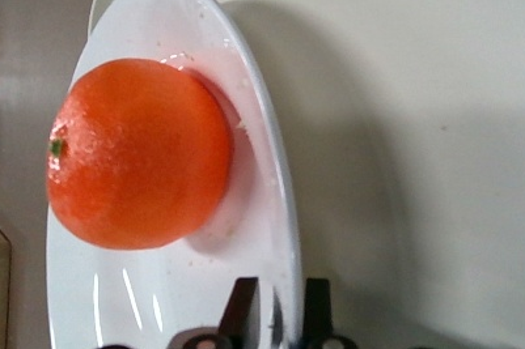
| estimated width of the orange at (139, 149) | 6 centimeters |
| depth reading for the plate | 25 centimeters |
